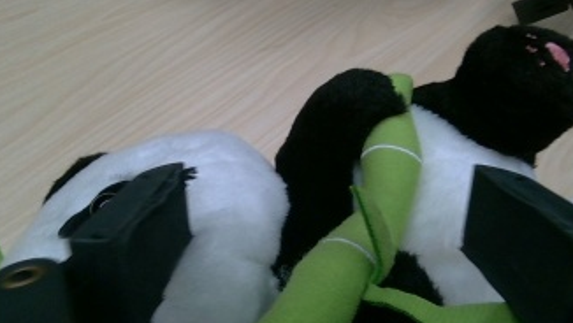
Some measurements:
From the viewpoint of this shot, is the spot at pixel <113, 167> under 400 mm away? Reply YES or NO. YES
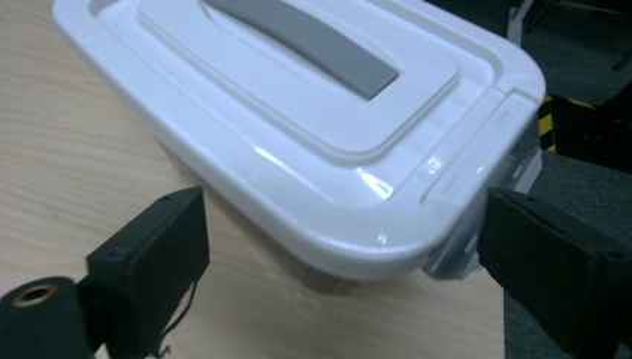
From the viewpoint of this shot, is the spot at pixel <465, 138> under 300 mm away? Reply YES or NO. YES
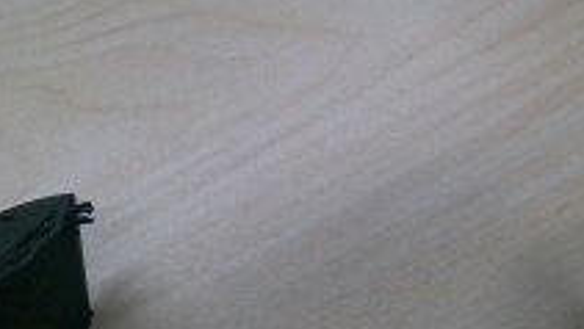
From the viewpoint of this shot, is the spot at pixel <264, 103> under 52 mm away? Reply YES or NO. NO
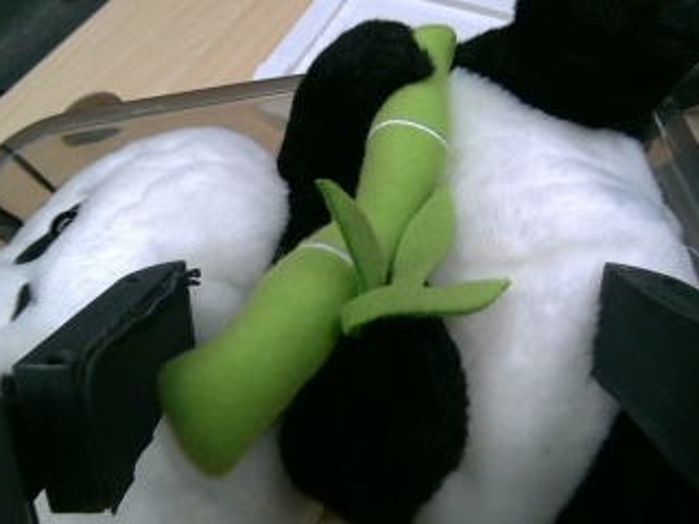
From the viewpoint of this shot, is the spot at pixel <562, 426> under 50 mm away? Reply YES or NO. NO
